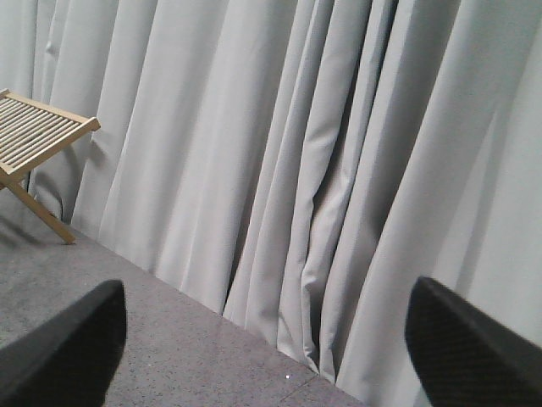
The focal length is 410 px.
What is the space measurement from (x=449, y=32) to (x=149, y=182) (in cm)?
59.0

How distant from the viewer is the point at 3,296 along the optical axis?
0.62 m

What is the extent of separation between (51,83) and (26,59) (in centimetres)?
13.3

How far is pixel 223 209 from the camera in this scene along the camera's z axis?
2.399ft

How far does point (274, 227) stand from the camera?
662 millimetres

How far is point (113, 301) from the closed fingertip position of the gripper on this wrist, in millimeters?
43

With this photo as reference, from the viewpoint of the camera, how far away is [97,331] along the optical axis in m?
0.09

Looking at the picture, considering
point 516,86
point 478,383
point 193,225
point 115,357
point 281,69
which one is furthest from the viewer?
point 193,225

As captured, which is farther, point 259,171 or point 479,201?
point 259,171

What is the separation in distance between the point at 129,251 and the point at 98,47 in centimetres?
45.6

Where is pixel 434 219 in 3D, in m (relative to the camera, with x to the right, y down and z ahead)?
(0.214, 0.033, 0.557)

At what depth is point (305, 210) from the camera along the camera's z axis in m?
0.62

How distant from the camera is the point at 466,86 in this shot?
20.85 inches

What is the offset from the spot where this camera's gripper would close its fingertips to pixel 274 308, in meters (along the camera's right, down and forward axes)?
(0.001, 0.156, 0.570)

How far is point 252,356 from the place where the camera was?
630 mm

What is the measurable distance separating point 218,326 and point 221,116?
0.36 metres

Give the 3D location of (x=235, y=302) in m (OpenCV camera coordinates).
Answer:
(-0.066, 0.186, 0.717)

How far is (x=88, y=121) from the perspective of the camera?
85.9 cm

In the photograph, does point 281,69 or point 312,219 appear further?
point 281,69

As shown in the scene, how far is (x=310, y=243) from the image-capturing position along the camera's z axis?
0.62 m

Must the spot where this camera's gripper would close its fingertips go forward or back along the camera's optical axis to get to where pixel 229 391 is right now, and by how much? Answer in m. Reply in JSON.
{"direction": "forward", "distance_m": 0.420}

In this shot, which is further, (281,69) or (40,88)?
(40,88)

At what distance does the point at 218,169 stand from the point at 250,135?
3.24 inches

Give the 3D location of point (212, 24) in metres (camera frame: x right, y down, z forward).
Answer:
(-0.116, -0.324, 0.795)

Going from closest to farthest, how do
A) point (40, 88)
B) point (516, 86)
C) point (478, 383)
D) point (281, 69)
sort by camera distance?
1. point (478, 383)
2. point (516, 86)
3. point (281, 69)
4. point (40, 88)

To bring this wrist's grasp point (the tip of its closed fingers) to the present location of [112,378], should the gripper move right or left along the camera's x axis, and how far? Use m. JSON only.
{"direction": "left", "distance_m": 0.040}

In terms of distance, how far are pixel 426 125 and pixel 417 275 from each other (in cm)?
20.3
